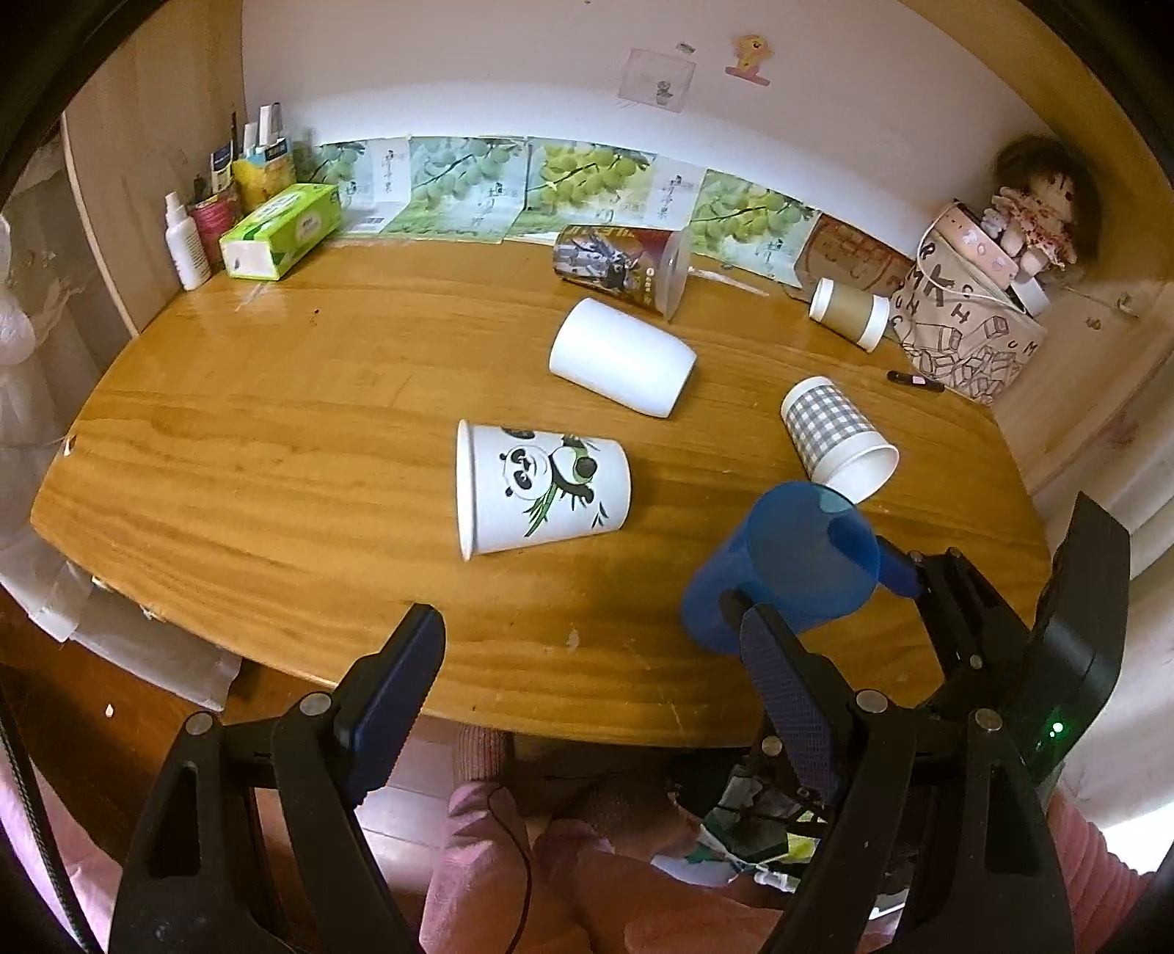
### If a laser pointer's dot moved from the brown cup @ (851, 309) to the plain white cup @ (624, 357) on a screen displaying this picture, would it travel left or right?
left

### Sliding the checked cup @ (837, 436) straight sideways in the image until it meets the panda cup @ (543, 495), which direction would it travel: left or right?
left

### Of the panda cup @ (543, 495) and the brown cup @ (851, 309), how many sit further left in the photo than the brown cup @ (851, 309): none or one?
one

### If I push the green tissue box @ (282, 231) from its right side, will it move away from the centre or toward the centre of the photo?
away from the centre

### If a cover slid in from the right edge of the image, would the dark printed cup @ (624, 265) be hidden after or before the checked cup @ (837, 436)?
after

